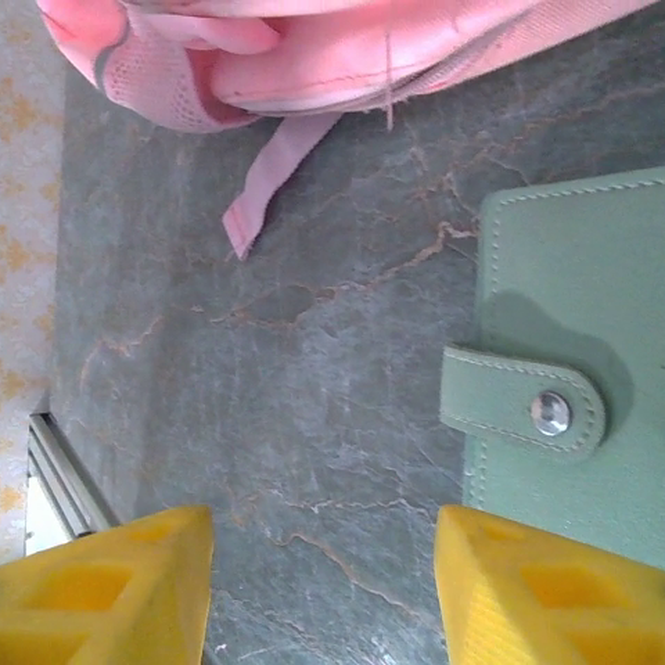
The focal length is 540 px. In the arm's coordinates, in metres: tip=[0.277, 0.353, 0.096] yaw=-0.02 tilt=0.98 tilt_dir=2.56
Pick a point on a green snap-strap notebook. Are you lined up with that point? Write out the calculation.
Green snap-strap notebook: at (624, 359)
Where the gripper would land if it went straight down: (548, 465)
Gap right in the image ≈ 0.018 m
Gap up in the image ≈ 0.027 m
Image right, in the arm's axes = (cos(yaw), sin(yaw)) = (cos(-0.02), sin(-0.02)) = (1.000, -0.020)
Image up, in the arm's axes = (-sin(yaw), cos(yaw)) = (0.020, 1.000)
Move = gap right * image right + gap up * image up = 0.018 * (1.000, -0.020) + 0.027 * (0.020, 1.000) = (0.019, 0.027) m
New position = tip + move = (0.277, 0.353) + (0.019, 0.027) = (0.296, 0.380) m
Length of the move = sqrt(0.019^2 + 0.027^2) = 0.033 m
Lined up (within 0.02 m)? 0.033 >= 0.02, so no
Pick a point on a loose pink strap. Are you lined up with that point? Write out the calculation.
Loose pink strap: at (276, 182)
Where the gripper would land if it went straight down: (548, 465)
Gap right in the image ≈ -0.116 m
Gap up in the image ≈ 0.098 m
Image right, in the arm's axes = (cos(yaw), sin(yaw)) = (cos(-0.02), sin(-0.02)) = (1.000, -0.020)
Image up, in the arm's axes = (-sin(yaw), cos(yaw)) = (0.020, 1.000)
Move = gap right * image right + gap up * image up = -0.116 * (1.000, -0.020) + 0.098 * (0.020, 1.000) = (-0.114, 0.100) m
New position = tip + move = (0.277, 0.353) + (-0.114, 0.100) = (0.163, 0.453) m
Length of the move = sqrt((-0.114)^2 + 0.100^2) = 0.152 m
Lined up (within 0.02 m)? 0.152 >= 0.02, so no
